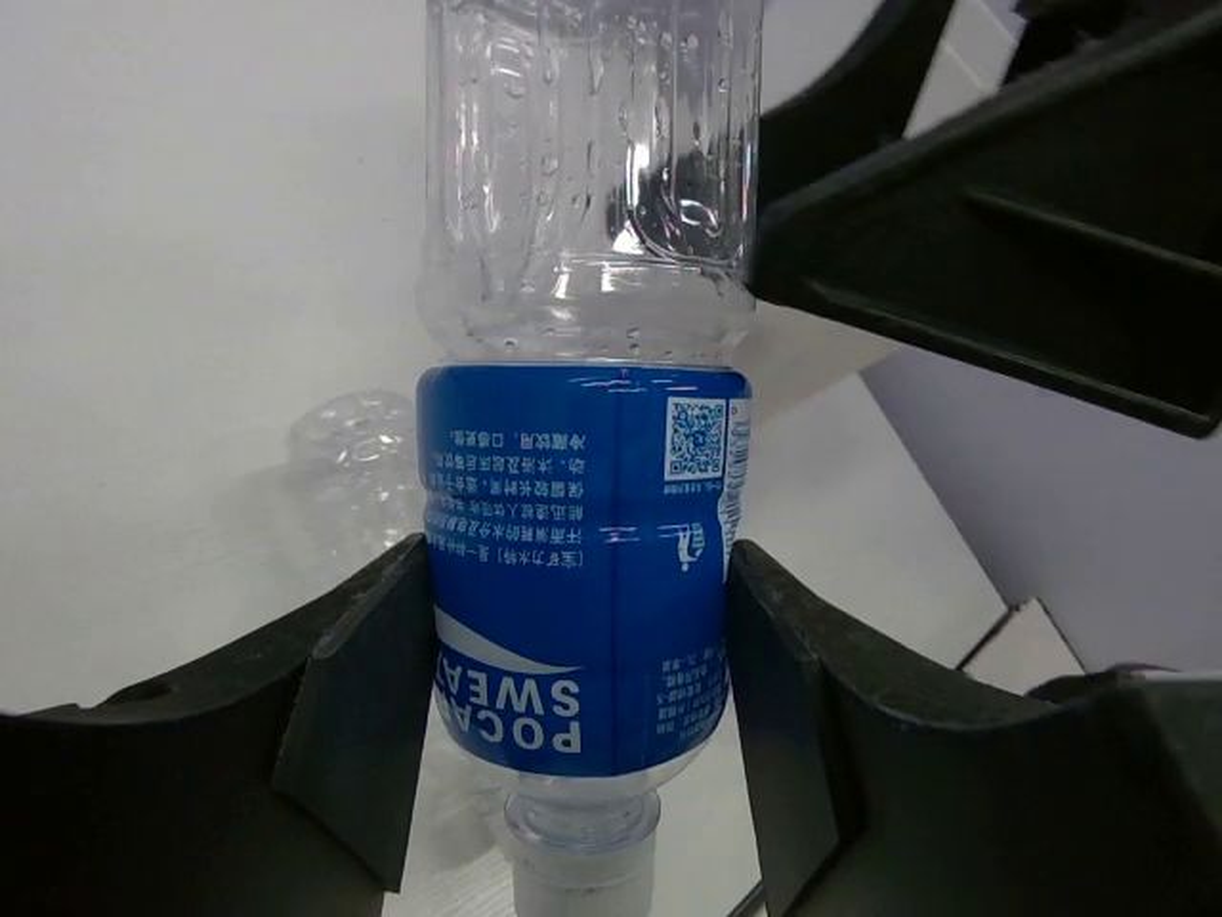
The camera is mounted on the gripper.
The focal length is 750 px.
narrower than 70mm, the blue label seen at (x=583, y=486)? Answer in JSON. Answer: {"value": true}
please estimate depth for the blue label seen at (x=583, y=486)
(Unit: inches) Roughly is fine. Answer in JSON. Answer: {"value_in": 5}
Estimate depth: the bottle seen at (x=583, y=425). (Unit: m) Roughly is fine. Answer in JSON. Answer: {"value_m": 0.12}
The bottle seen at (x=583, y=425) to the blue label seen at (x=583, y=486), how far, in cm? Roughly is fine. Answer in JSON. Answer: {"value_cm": 1}
